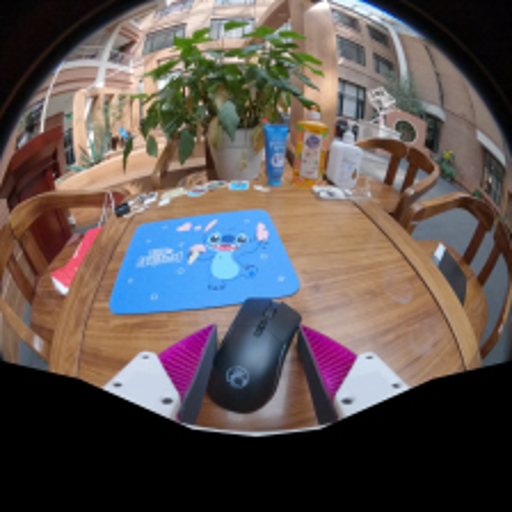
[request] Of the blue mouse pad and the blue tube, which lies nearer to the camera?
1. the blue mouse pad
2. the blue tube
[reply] 1
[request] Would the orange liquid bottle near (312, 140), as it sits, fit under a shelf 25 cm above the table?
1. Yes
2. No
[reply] 1
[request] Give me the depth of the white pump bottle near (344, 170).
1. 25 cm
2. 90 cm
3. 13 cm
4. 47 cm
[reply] 4
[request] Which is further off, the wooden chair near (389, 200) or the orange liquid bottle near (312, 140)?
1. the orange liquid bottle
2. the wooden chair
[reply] 2
